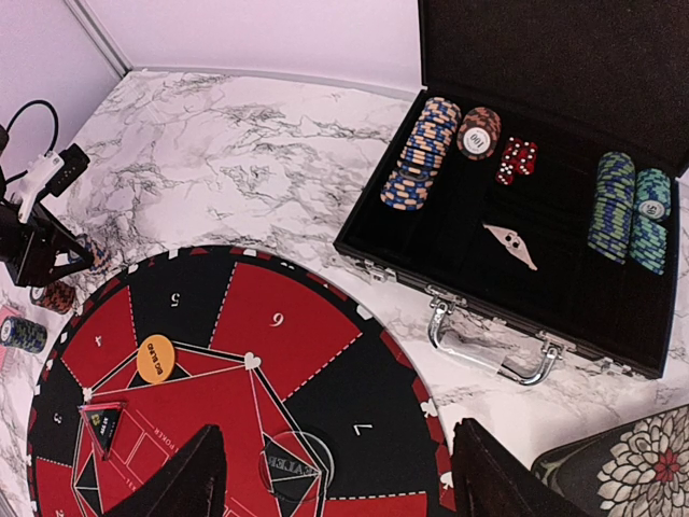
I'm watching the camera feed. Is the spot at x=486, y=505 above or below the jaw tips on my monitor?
The spot at x=486, y=505 appears below the jaw tips in the picture.
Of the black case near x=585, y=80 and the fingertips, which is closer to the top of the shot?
The black case near x=585, y=80 is closer to the top edge than the fingertips.
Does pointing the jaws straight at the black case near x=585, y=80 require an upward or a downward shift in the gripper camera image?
It's up.
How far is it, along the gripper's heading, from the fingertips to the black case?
About 23.7 centimeters, forward only.
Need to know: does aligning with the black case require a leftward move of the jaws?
No.
